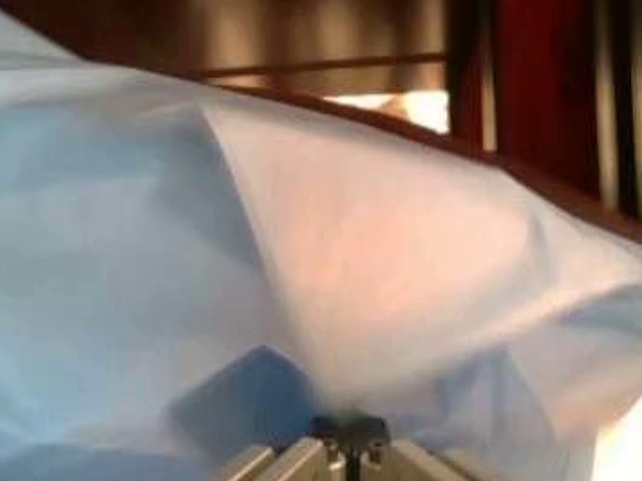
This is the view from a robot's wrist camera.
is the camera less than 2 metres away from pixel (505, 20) yes
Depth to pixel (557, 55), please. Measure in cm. 46.7 centimetres
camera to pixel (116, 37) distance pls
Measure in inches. 40.3 inches
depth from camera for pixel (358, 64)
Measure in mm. 1241 millimetres
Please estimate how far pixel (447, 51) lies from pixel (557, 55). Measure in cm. 72.7 centimetres
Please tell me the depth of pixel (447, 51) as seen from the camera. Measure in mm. 1171 millimetres
